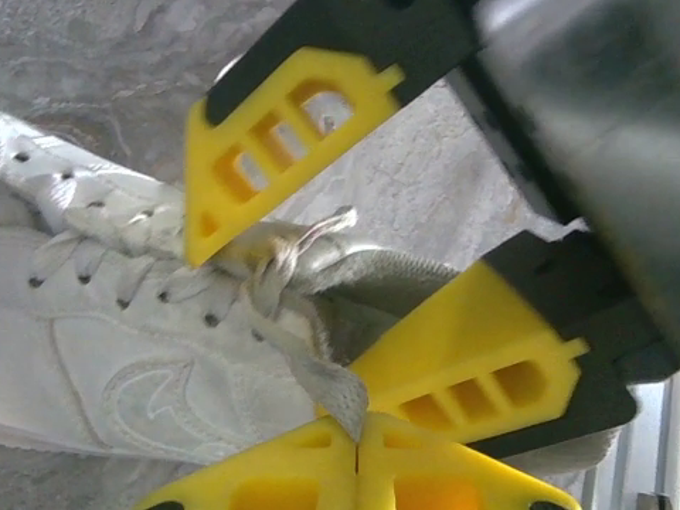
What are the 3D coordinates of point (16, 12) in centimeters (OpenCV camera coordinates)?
(-14.0, -10.5, 23.7)

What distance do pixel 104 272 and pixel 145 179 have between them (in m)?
0.03

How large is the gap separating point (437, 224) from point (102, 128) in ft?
0.55

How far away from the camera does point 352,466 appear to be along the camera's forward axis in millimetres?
73

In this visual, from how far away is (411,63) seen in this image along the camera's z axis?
0.10 meters

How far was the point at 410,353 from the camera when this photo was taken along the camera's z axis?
12.6 centimetres

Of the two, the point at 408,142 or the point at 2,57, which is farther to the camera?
the point at 408,142

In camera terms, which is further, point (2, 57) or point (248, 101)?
point (2, 57)

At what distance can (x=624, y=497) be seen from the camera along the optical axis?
0.29m

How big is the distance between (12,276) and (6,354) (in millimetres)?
24

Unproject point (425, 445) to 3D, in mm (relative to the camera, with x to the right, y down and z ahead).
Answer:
(12, 27, 79)

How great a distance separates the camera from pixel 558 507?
0.205 feet

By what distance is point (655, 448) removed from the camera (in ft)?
1.02

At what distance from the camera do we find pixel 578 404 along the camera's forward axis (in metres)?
0.11

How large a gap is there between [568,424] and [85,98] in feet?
0.74

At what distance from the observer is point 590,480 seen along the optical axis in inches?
11.32

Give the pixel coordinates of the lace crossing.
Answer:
[278, 271]

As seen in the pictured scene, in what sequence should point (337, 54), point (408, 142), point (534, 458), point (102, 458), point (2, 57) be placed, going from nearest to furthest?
point (337, 54) → point (534, 458) → point (102, 458) → point (2, 57) → point (408, 142)
